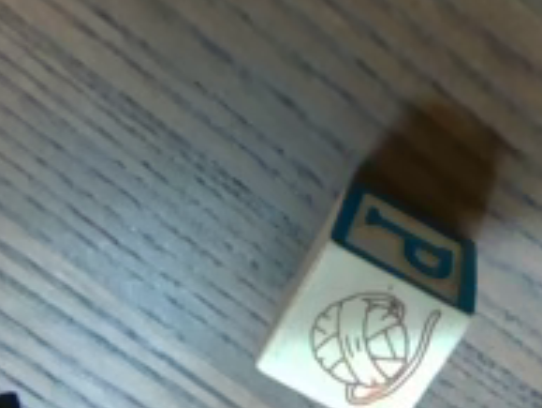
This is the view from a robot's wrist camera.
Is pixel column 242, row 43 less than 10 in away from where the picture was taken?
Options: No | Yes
Yes
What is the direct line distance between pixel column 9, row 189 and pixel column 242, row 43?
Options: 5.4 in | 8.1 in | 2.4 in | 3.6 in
2.4 in
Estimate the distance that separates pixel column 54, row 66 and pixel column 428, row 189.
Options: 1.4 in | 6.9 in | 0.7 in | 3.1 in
3.1 in
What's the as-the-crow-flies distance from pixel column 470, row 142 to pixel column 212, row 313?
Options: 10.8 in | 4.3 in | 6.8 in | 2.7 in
2.7 in
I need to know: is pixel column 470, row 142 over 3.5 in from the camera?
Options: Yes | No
Yes
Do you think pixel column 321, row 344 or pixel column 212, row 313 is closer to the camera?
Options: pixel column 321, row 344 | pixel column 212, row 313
pixel column 321, row 344
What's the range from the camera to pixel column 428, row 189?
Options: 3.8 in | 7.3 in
7.3 in
